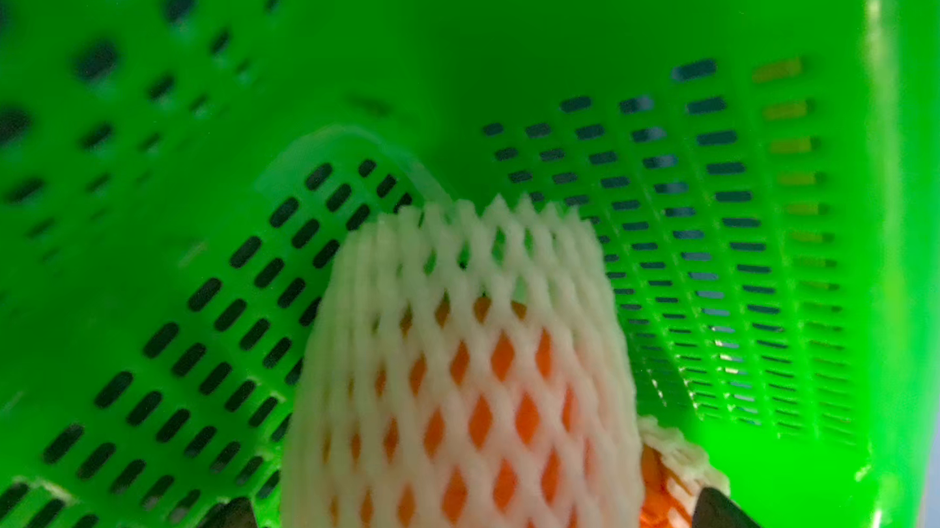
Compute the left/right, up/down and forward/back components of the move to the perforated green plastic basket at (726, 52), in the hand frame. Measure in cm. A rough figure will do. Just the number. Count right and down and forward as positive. 4, -8, 1
